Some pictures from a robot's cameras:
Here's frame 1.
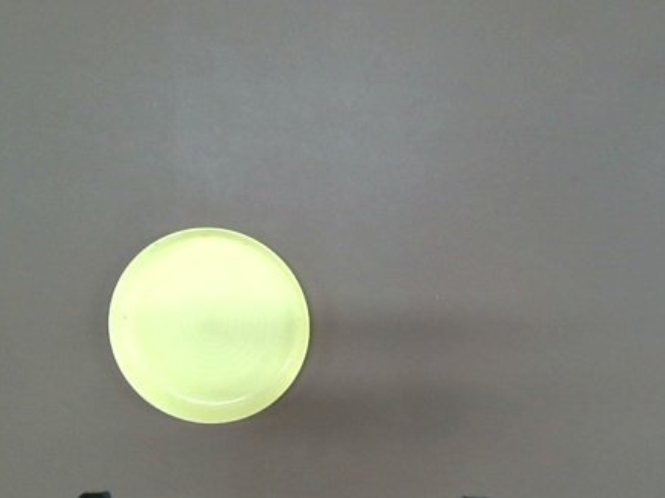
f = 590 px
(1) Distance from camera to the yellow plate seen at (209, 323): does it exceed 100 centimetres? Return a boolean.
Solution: False
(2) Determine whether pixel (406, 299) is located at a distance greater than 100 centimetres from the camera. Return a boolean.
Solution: False
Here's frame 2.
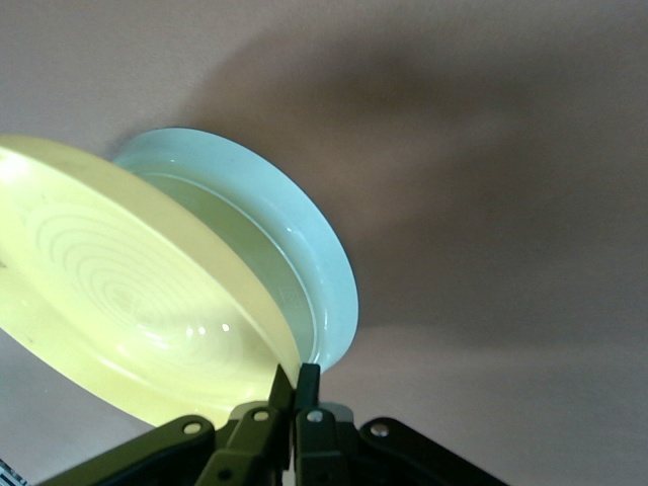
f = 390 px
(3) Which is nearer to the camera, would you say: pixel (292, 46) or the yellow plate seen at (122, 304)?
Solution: Out of pixel (292, 46) and the yellow plate seen at (122, 304), closest to the camera is pixel (292, 46).
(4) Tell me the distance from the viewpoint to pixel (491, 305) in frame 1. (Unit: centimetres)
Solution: Pixel (491, 305) in frame 1 lies at roughly 56.5 centimetres from the camera.
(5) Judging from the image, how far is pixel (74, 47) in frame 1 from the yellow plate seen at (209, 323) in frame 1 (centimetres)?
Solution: The Euclidean distance from pixel (74, 47) in frame 1 to the yellow plate seen at (209, 323) in frame 1 measures 27.7 centimetres.
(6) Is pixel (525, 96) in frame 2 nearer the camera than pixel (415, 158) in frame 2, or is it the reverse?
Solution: Comparing pixel (525, 96) in frame 2 with pixel (415, 158) in frame 2, the nearer to the camera is pixel (525, 96) in frame 2.
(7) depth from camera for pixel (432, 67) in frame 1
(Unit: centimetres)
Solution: As far as I can tell, pixel (432, 67) in frame 1 is 55.0 centimetres from the camera.
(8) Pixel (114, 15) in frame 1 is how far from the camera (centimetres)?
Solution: Measured from the camera, pixel (114, 15) in frame 1 is 53.9 centimetres away.
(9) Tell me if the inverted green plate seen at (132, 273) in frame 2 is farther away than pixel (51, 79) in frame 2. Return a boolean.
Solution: False
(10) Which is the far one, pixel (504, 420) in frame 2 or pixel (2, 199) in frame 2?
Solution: Comparing pixel (2, 199) in frame 2 and pixel (504, 420) in frame 2, the more distant object is pixel (504, 420) in frame 2.
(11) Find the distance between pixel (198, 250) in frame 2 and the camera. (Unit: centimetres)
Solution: The estimated depth of pixel (198, 250) in frame 2 from the camera is 11.4 centimetres.
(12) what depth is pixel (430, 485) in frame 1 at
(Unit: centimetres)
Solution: The picture puts pixel (430, 485) in frame 1 at a depth of 57.5 centimetres.
